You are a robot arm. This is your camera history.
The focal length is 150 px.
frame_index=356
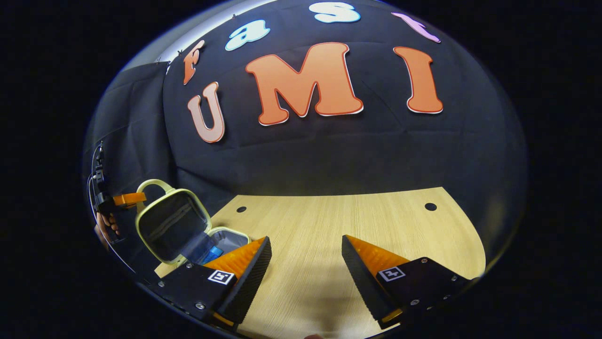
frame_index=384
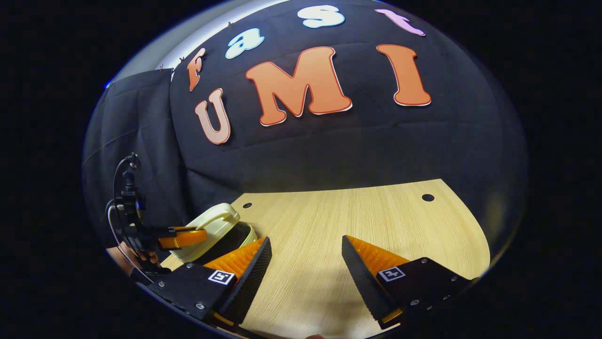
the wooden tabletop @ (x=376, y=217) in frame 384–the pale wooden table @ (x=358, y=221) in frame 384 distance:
3 inches
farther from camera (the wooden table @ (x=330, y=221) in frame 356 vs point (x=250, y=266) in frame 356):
the wooden table @ (x=330, y=221) in frame 356
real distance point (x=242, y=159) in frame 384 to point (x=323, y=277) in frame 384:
25 inches
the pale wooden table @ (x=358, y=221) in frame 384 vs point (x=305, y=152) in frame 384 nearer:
the pale wooden table @ (x=358, y=221) in frame 384
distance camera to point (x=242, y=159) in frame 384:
27 inches
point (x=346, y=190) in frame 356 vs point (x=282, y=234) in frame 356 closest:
point (x=282, y=234) in frame 356
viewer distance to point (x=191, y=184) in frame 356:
30 inches
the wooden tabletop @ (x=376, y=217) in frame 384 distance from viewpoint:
18 inches
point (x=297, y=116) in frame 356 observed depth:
18 inches
